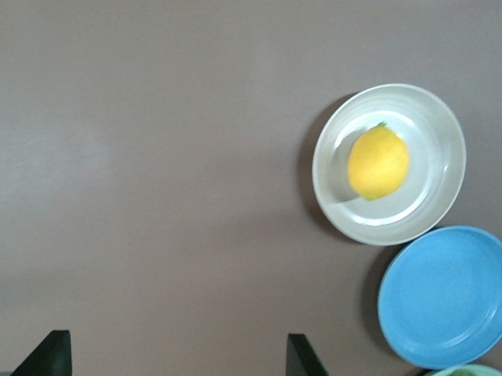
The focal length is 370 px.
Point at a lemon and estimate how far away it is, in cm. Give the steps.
Pixel: (379, 157)
Endpoints: (352, 188), (401, 140)
Span in pixels = sqrt((401 - 352)^2 + (188 - 140)^2) = 69 px
Physical span ≈ 7.5 cm
Distance = focal length * physical span / span in pixels = 370 * 7.5 / 69 = 40.2 cm
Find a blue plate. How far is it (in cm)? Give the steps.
Pixel: (440, 299)
Endpoints: (440, 229), (440, 368)
Span in pixels = 368 - 229 = 139 px
Physical span ≈ 19.3 cm
Distance = focal length * physical span / span in pixels = 370 * 19.3 / 139 = 51.4 cm
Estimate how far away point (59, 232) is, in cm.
44.9
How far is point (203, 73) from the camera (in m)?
0.44
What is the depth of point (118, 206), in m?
0.45
